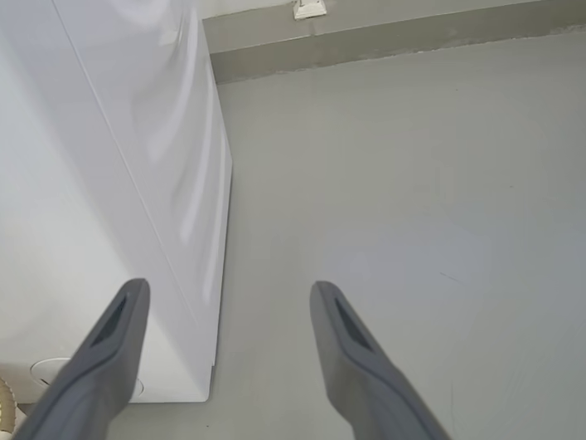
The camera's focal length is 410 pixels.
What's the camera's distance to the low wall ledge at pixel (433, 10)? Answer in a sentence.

The distance between the camera and the low wall ledge at pixel (433, 10) comes out to 827 millimetres.

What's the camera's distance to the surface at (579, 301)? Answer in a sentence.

The distance between the camera and the surface at (579, 301) comes out to 422 millimetres.

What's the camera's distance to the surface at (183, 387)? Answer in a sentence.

The distance between the camera and the surface at (183, 387) comes out to 342 millimetres.

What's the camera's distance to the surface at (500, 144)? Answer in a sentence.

The distance between the camera and the surface at (500, 144) comes out to 611 millimetres.

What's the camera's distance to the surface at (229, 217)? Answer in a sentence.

The distance between the camera and the surface at (229, 217) comes out to 566 millimetres.

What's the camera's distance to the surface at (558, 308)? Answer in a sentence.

The distance between the camera and the surface at (558, 308) comes out to 420 millimetres.

